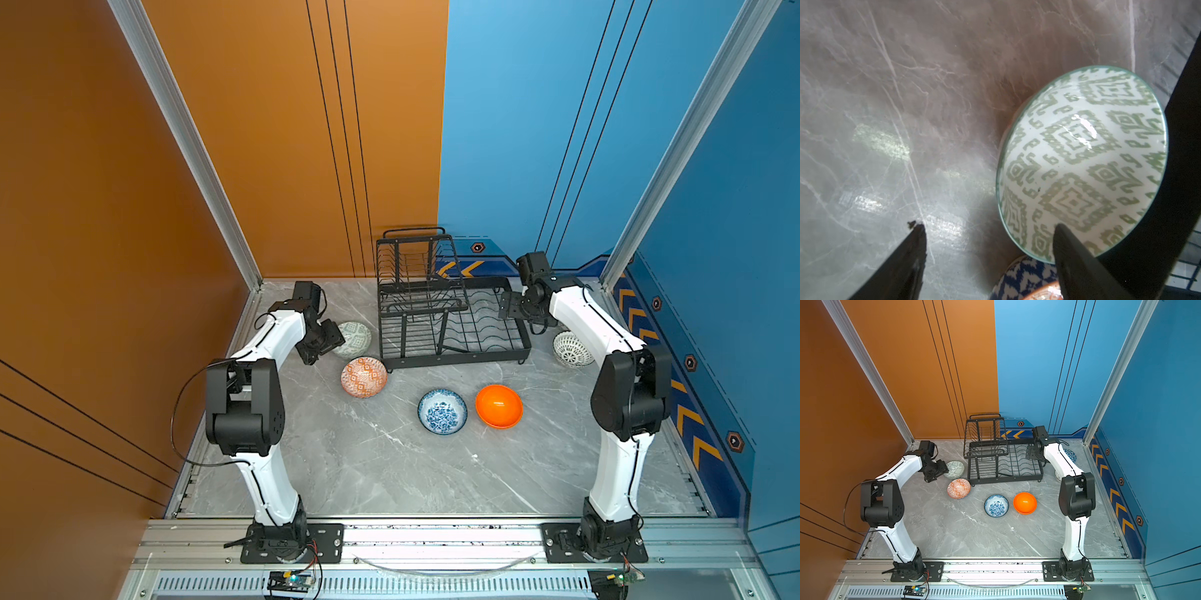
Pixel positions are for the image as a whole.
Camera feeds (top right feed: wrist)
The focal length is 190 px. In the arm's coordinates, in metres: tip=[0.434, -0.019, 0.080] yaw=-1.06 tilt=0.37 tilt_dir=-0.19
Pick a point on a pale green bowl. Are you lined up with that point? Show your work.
Pale green bowl: pixel (1079, 160)
Spot straight below the gripper: (970, 177)
Error right in the image ≈ 0.094 m
Error up in the image ≈ 0.010 m
Image right, in the arm's axes = (cos(yaw), sin(yaw)) = (cos(-1.06), sin(-1.06)) = (0.489, -0.872)
Image up, in the arm's axes = (-sin(yaw), cos(yaw)) = (0.872, 0.489)
Move = error right × image right + error up × image up = 0.094 × (0.489, -0.872) + 0.010 × (0.872, 0.489) = (0.055, -0.077) m
Goal = tip + move = (0.434, -0.019) + (0.055, -0.077) = (0.489, -0.096) m
Length of the move = √(0.055² + (-0.077)²) = 0.095 m
Lined up (within 0.02 m)? 0.095 ≥ 0.02, so no
